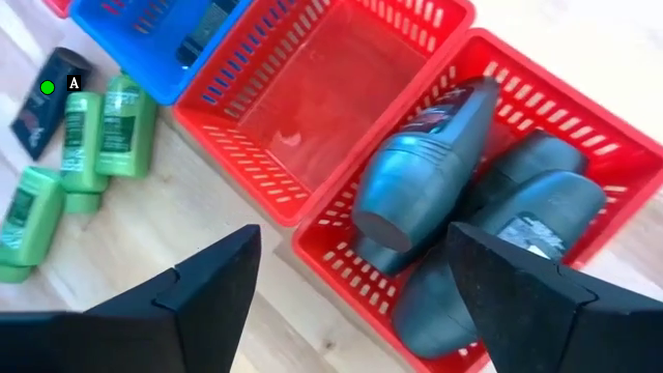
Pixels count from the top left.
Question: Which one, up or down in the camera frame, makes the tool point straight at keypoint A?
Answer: up

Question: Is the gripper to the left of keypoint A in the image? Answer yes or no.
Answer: no

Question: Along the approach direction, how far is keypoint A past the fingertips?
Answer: 197mm

